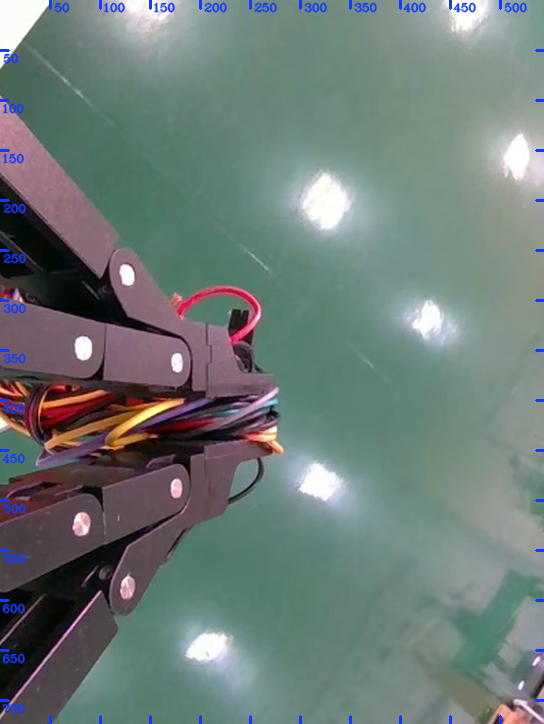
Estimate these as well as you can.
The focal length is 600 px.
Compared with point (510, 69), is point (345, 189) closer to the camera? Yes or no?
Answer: yes
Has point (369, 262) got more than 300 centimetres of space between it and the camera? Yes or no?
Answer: no
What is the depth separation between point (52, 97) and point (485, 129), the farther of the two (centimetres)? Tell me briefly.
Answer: Just about 86 centimetres.
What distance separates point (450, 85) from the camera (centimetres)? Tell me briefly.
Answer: 177 centimetres or so.
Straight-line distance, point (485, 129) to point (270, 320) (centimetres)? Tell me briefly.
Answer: Roughly 99 centimetres.
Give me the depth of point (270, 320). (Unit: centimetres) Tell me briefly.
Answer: It's about 163 centimetres away.
